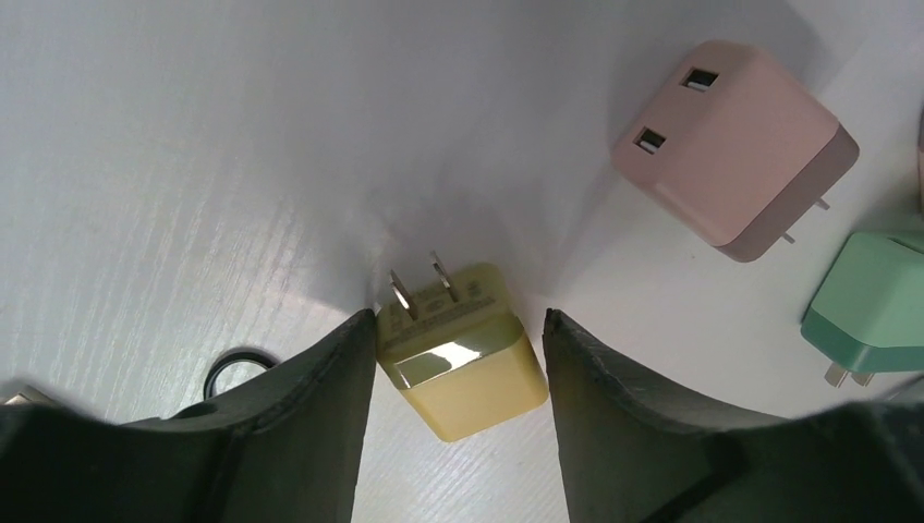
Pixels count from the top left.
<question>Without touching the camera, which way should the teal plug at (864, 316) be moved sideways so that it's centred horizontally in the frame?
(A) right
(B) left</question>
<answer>B</answer>
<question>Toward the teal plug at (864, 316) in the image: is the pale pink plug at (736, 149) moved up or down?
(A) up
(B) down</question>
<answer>B</answer>
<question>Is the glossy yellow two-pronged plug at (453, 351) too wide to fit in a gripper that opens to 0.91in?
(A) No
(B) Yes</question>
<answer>B</answer>
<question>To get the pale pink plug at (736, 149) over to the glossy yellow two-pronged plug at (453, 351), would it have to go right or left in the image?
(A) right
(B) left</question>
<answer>B</answer>
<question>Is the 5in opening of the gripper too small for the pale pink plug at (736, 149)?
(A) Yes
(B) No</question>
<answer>B</answer>
